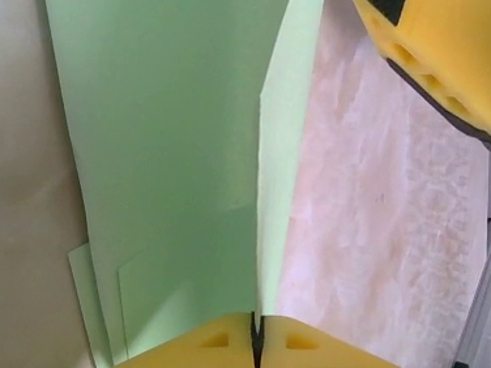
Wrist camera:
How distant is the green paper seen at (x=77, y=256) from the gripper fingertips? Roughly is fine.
Close to 4cm.

